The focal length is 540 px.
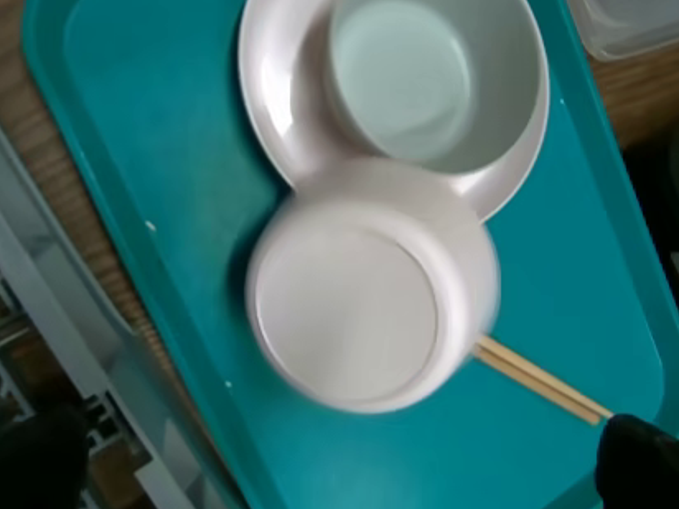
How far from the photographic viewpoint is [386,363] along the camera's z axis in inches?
7.19

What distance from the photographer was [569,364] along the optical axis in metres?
0.355

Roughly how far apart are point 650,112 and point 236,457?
35.9 cm

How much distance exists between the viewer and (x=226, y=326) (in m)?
0.285

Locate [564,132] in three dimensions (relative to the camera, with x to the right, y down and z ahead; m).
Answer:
(0.150, -0.081, 0.352)

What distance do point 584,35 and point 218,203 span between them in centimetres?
26.4

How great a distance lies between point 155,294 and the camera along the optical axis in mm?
269

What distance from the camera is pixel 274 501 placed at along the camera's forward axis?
291mm

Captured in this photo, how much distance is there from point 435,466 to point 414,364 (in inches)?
6.81

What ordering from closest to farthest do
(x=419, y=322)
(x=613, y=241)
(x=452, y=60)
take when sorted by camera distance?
(x=419, y=322)
(x=452, y=60)
(x=613, y=241)

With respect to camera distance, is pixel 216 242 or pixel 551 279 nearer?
pixel 216 242

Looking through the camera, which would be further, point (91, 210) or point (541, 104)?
point (541, 104)

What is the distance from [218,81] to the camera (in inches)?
11.13

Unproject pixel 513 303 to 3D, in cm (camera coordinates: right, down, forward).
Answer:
(11.1, 3.2, 34.1)

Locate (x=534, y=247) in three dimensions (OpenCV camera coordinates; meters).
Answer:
(0.127, -0.004, 0.346)

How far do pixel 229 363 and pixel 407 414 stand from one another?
0.362 ft

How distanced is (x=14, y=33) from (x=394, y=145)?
0.652 feet

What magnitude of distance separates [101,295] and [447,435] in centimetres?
21.4

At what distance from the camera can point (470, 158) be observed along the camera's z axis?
0.294 m

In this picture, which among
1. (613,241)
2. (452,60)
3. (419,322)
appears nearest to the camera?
(419,322)

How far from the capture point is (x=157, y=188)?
274 mm

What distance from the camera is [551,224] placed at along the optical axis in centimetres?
35.0

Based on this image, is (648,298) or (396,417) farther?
(648,298)
